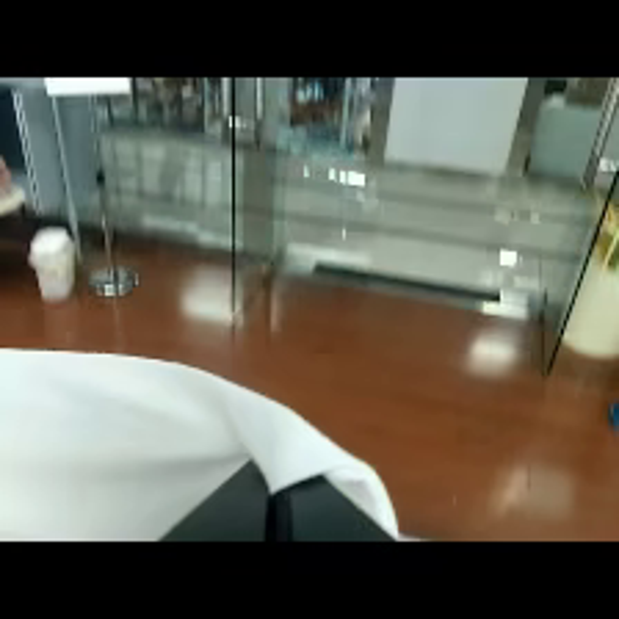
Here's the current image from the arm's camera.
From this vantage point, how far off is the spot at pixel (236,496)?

~6.1 in

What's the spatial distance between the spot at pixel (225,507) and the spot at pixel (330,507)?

~1.0 in

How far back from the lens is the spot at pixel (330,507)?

~5.8 in

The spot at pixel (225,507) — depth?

~5.8 in

